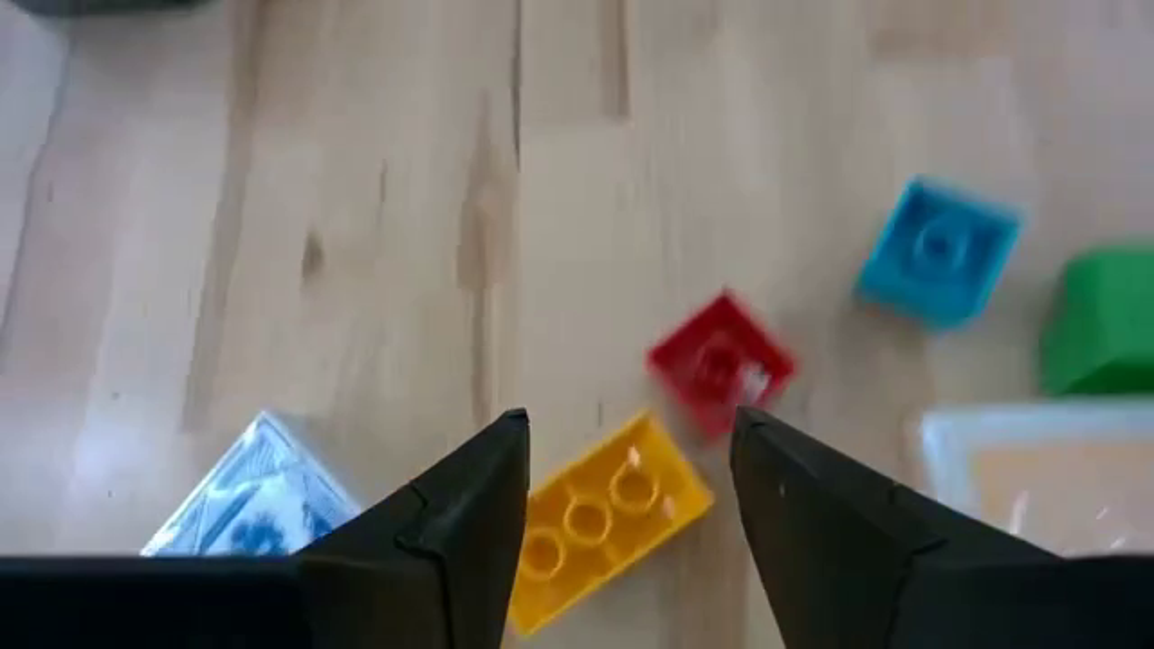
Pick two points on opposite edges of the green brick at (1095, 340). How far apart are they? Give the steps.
Actual size ≈ 4.1 cm
Edge pixels: (1095, 249), (1095, 395)
Apparent size = 395 - 249 = 146 px
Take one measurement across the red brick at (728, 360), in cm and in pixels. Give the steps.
Actual size ≈ 3.2 cm
Edge pixels: (676, 402), (765, 331)
Apparent size = √((765 - 676)² + (402 - 331)²) = 114 px
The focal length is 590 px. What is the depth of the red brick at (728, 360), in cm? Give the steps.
Distance from the camera = focal length · actual size / apparent size = 590 · 3.2 / 114 = 16.6 cm
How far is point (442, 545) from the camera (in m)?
0.060
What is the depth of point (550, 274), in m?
0.208
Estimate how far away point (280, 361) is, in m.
0.217
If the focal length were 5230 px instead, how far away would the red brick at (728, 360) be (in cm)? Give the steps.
Distance from the camera = focal length · actual size / apparent size = 5230 · 3.2 / 114 = 146.8 cm
